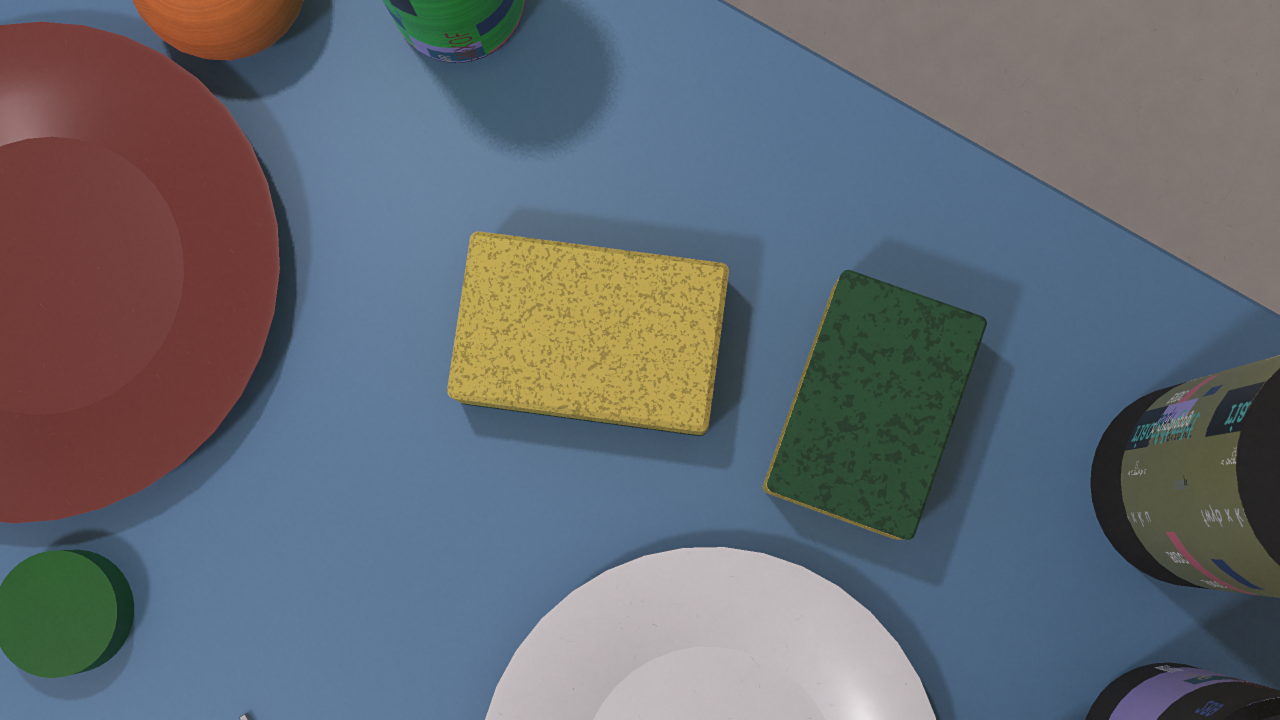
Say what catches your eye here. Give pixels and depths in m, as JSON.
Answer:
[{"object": "sponge", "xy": [875, 405], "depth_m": 0.535}]

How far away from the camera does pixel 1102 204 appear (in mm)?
1400

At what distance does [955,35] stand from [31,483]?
1.071 m

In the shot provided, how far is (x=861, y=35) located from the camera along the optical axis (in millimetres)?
1425

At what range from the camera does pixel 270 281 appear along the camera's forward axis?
56.4 cm

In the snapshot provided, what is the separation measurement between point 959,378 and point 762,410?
7.8cm

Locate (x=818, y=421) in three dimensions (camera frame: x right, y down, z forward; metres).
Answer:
(0.064, 0.022, 0.535)

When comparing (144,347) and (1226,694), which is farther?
(144,347)

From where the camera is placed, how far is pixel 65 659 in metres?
0.551

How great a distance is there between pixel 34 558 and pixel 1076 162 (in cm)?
109.3

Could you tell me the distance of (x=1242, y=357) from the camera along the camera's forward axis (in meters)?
0.569

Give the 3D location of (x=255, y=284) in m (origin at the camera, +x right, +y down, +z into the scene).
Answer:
(-0.146, -0.029, 0.566)

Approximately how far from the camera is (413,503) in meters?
0.572

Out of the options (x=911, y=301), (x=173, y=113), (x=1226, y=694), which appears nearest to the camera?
(x=1226, y=694)

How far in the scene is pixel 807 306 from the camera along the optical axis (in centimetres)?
57.6

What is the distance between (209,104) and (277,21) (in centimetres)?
4.4

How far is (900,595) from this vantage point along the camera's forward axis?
56.3cm

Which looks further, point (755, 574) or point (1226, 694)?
point (755, 574)
